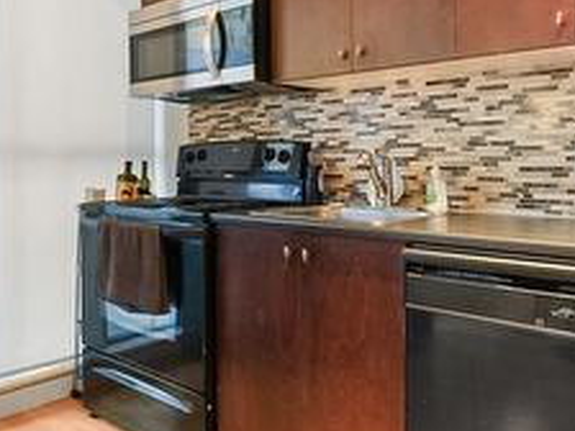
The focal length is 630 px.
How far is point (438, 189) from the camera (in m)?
2.147
